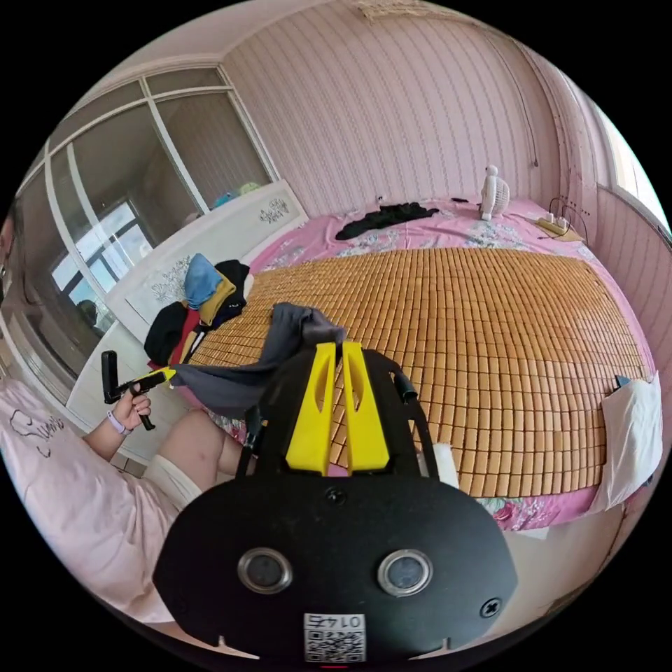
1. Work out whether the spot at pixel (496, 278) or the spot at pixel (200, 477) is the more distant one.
The spot at pixel (496, 278)
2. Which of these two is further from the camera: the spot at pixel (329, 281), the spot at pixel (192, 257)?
The spot at pixel (192, 257)
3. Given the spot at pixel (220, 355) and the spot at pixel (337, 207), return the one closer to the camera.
The spot at pixel (220, 355)
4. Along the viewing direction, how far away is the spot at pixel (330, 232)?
~133.5 centimeters
